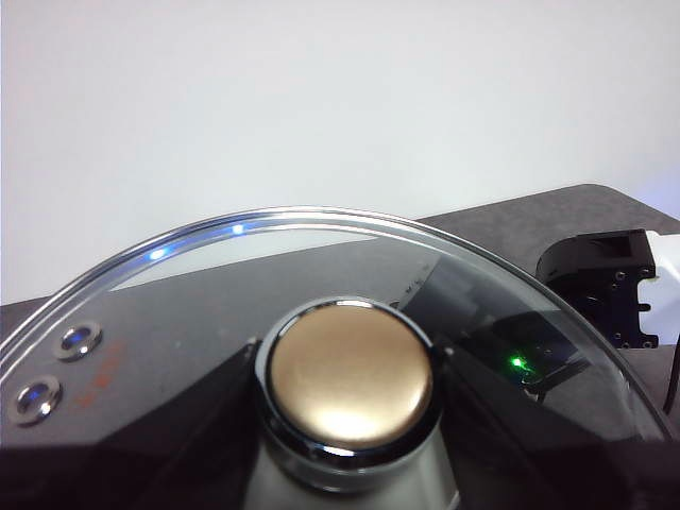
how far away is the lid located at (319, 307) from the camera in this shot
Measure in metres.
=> 0.120 m
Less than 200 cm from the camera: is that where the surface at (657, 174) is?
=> yep
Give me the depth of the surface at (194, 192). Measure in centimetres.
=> 80.7 cm
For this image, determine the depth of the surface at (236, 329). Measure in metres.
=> 0.176 m
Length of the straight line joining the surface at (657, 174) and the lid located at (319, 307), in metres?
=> 1.436 m
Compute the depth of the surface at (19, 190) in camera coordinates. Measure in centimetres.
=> 70.3 cm
